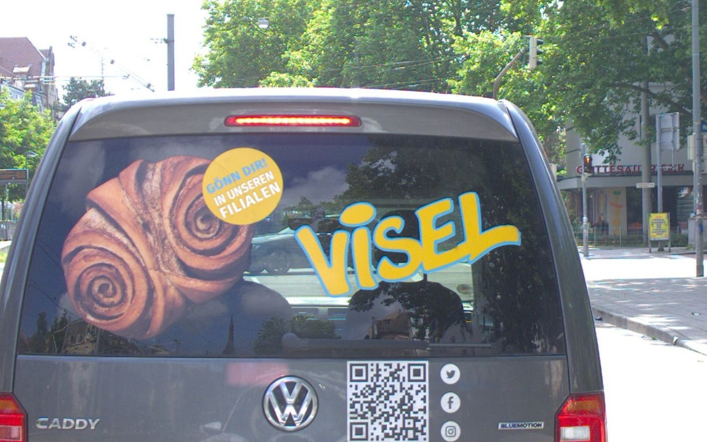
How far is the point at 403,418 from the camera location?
4.16m

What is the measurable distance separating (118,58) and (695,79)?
993 inches

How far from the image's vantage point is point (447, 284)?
13.9ft

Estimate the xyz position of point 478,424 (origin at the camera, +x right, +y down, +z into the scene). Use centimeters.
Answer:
(30, 49, 419)

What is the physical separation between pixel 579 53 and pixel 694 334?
170 feet

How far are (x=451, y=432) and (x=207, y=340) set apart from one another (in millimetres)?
630

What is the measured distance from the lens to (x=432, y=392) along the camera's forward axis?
419 centimetres

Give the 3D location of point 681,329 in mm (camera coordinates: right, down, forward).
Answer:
(3898, 1276, 20809)

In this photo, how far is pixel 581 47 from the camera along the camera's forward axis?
226ft

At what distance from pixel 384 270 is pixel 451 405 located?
1.19 ft

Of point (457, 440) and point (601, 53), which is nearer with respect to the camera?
point (457, 440)

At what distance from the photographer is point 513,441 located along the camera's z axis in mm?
4191

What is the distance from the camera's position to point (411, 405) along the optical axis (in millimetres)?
4213

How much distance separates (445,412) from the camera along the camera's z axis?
13.8 feet

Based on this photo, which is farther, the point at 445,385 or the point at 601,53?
the point at 601,53

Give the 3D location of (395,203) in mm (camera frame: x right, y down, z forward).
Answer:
(104, -43, 4287)

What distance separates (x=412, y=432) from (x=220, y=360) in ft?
1.61

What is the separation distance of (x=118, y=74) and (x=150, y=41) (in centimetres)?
183

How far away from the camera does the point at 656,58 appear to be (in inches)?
2889

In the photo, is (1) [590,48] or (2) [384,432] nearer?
(2) [384,432]

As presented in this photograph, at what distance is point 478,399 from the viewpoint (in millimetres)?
4215
